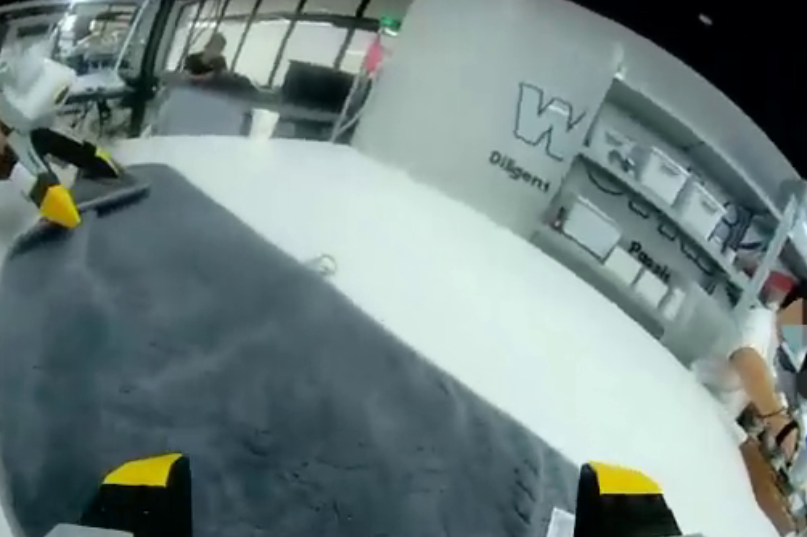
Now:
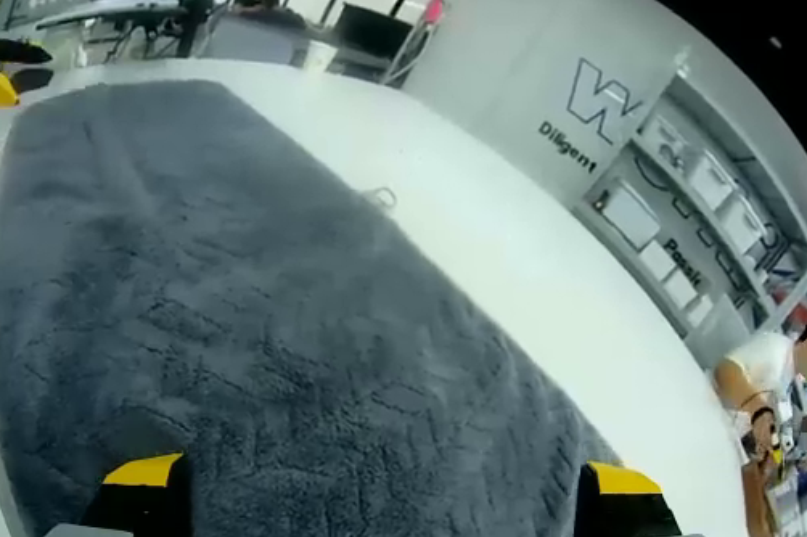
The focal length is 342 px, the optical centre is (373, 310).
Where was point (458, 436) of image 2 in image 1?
[411, 481]
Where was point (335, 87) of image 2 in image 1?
[282, 153]
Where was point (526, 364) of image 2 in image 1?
[477, 404]
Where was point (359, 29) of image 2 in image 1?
[305, 85]
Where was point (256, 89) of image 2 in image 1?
[205, 167]
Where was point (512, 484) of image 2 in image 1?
[470, 519]
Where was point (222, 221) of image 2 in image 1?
[176, 308]
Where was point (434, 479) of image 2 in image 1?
[389, 523]
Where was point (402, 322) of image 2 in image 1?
[347, 384]
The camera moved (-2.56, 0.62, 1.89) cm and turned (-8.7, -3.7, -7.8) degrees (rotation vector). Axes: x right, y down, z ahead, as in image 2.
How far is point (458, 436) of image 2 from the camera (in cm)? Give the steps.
Match in image 1: (411, 481)
Lens distortion: too large to triangulate
Estimated depth ≈ 17.7 cm
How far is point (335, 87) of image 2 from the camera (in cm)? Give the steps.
Match in image 1: (282, 153)
Lens distortion: too large to triangulate
Estimated depth ≈ 64.0 cm
